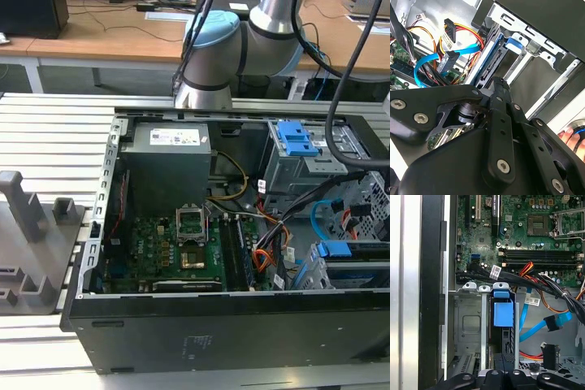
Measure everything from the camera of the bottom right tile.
Determine whether the cage rails at (484,319) or the spot at (574,336) is closer to the camera. Answer in a sentence. Answer: Of the cage rails at (484,319) and the spot at (574,336), nearest the camera position is the cage rails at (484,319).
Could you estimate how far the spot at (509,207) is from the camera (meters)? Answer in a sentence. Answer: The camera's distance to the spot at (509,207) comes out to 0.336 m.
How far into the scene is the disk at (503,313), counting from the camera (meters)? Answer in a sentence. Answer: In camera coordinates, the disk at (503,313) has a depth of 0.187 m.
Estimate how far from the lens the spot at (459,282) is. Answer in meters. Answer in a sentence. Answer: The camera's distance to the spot at (459,282) comes out to 0.325 m.
In terms of distance from the camera, by what margin does the spot at (397,262) exceed the spot at (430,261) (meters)? Answer in a sentence. Answer: Behind the spot at (430,261), at a greater camera distance, sits the spot at (397,262), by 0.178 m.
Of the spot at (489,330) and the spot at (403,356), which lies nearer to the camera? Answer in a sentence. Answer: Weighing the spot at (489,330) against the spot at (403,356) for camera distance, the nearer is the spot at (489,330).
